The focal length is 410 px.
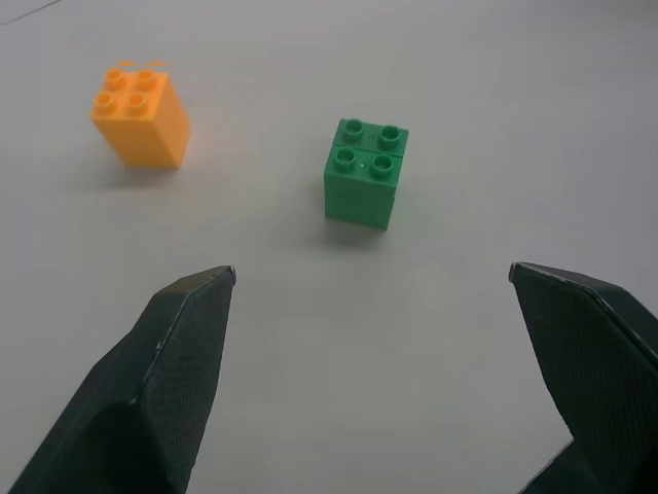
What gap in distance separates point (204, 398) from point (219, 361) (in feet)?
0.040

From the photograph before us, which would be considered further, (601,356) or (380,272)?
(380,272)

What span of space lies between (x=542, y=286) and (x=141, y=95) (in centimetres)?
18.7

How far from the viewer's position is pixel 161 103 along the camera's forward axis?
0.194 meters

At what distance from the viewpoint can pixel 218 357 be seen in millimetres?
86

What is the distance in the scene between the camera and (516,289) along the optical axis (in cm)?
9.9

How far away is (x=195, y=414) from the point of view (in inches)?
2.84

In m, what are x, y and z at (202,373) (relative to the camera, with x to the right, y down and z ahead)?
(-0.023, 0.023, 0.075)

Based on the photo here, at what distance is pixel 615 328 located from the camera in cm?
6.5

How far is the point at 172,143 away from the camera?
0.208 meters

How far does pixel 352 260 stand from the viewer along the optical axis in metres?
0.185

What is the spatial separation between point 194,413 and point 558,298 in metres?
0.072

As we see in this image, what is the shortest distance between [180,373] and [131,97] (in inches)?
6.61

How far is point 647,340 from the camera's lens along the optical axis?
0.202 feet

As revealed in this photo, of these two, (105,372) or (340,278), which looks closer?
(105,372)

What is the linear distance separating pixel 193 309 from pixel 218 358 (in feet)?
0.059

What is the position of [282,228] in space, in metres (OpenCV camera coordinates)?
(-0.022, -0.009, 0.196)

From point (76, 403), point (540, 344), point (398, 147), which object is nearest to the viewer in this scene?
point (76, 403)

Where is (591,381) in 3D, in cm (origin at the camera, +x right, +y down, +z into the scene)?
(4.5, 2.3, 6.9)

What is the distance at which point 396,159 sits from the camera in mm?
170

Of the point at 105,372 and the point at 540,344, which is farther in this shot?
the point at 540,344

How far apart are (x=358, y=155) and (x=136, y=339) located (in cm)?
12.8

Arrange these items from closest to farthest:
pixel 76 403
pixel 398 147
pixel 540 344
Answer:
pixel 76 403, pixel 540 344, pixel 398 147
